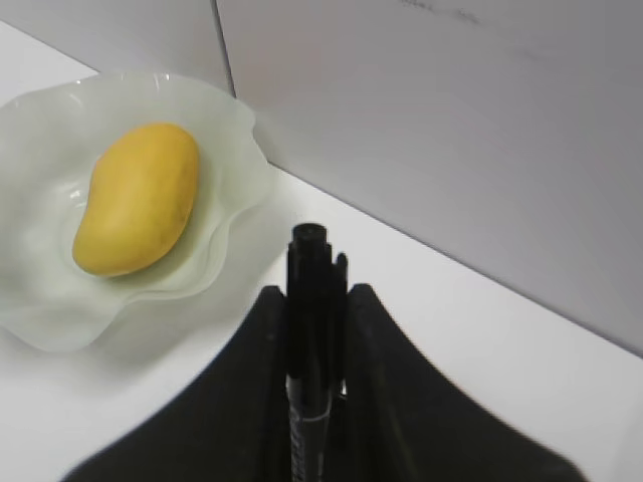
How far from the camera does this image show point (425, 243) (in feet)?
1.092

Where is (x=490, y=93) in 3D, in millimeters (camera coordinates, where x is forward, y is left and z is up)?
(227, -77, 59)

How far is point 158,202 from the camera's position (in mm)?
308

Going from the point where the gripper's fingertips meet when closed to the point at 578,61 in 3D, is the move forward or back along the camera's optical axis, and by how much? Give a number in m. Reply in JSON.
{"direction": "forward", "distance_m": 0.072}

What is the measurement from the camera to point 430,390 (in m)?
0.076

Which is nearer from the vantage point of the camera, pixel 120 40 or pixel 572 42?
pixel 572 42

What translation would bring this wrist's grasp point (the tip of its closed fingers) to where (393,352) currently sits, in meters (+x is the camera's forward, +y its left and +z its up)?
(-0.034, -0.014, 0.002)

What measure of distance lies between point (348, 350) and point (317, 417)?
2.3 cm

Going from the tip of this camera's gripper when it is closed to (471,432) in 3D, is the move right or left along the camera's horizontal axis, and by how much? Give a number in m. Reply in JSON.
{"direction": "right", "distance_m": 0.020}

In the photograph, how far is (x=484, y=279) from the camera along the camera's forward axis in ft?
1.031

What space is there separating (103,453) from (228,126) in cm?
32.0

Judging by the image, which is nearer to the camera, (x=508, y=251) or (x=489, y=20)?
(x=489, y=20)

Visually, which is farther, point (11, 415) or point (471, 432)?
point (11, 415)

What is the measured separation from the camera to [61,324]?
0.269 meters

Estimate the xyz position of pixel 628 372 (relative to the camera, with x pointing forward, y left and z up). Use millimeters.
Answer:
(273, -167, -82)

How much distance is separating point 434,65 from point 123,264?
211mm

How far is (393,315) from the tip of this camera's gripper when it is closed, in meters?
0.188

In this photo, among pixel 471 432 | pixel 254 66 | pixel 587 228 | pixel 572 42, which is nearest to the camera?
pixel 471 432

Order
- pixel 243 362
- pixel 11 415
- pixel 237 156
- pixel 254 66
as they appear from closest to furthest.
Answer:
1. pixel 243 362
2. pixel 11 415
3. pixel 254 66
4. pixel 237 156

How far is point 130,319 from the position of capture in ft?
0.998

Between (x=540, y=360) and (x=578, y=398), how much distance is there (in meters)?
0.025

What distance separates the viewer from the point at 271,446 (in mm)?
87

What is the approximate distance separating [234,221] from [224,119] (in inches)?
3.01

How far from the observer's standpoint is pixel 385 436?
0.221 feet

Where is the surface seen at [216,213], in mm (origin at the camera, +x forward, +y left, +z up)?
(353, 76, 6)

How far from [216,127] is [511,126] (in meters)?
0.219

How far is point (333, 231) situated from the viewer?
0.344 m
